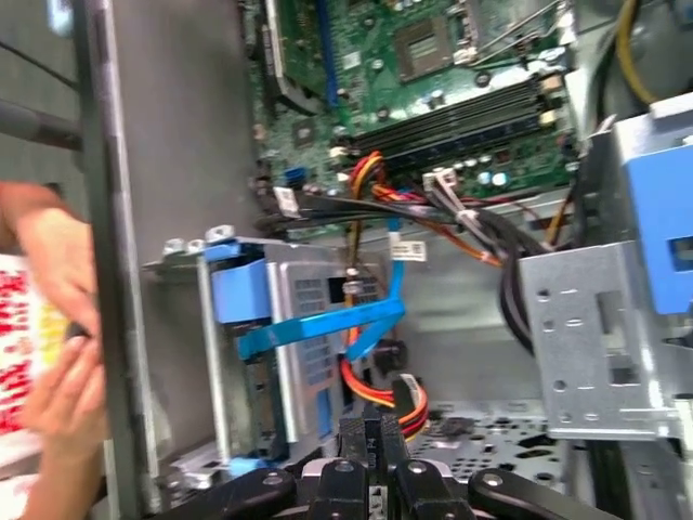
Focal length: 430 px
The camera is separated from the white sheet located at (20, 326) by 613mm.
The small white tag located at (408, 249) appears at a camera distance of 273mm.
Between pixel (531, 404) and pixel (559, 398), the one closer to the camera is pixel (559, 398).
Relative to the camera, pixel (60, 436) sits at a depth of 440mm.
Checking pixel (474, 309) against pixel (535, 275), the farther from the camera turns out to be pixel (474, 309).
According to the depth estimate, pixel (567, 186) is 272mm from the camera.
